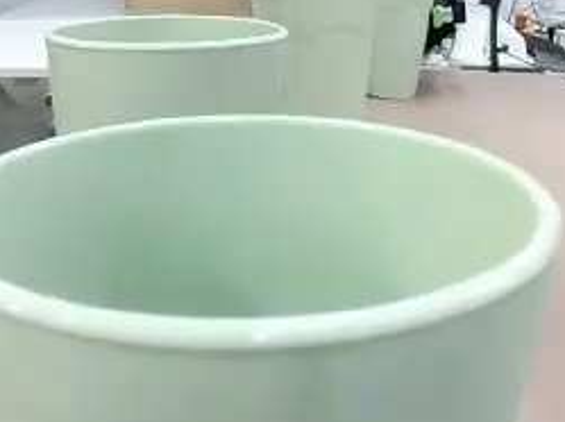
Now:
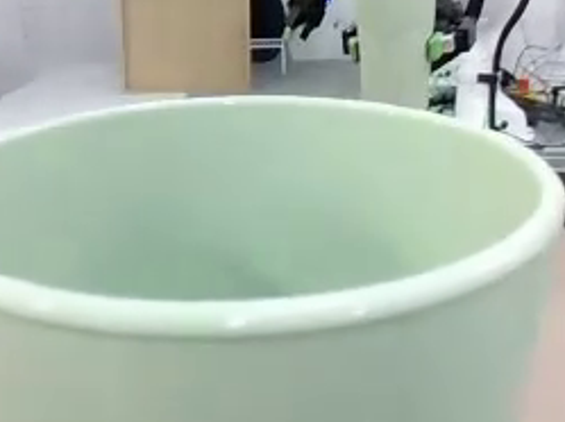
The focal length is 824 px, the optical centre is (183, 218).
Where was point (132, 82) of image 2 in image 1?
[133, 0]
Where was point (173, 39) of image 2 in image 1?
out of view
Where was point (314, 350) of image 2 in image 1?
moved
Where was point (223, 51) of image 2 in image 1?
out of view
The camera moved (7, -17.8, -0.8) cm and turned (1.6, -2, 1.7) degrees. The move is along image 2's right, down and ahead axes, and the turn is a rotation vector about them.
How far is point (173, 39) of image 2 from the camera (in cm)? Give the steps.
Match in image 1: out of view, so can't triangulate
Depth ≈ 245.3 cm
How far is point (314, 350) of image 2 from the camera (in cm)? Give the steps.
Match in image 1: it moved, so can't triangulate
Depth ≈ 6.4 cm
